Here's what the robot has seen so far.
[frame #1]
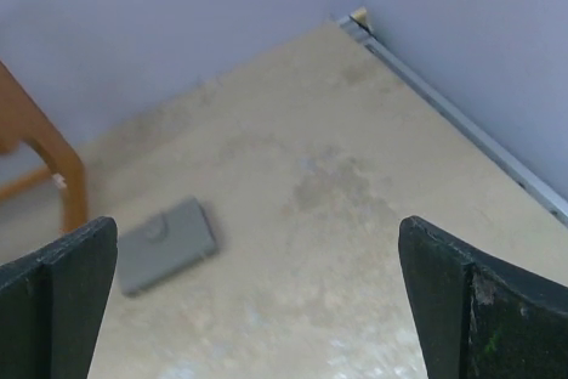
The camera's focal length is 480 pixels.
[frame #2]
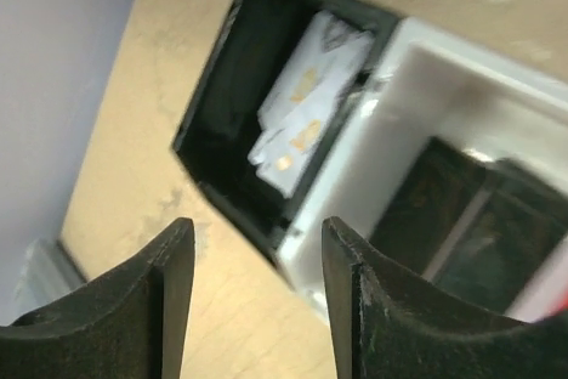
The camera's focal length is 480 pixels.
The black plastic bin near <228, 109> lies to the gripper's left.
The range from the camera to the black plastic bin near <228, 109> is 34.6 centimeters.
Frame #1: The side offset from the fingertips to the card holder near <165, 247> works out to 9.7 centimeters to the left.
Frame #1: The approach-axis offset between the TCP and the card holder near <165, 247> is 17.1 centimeters.
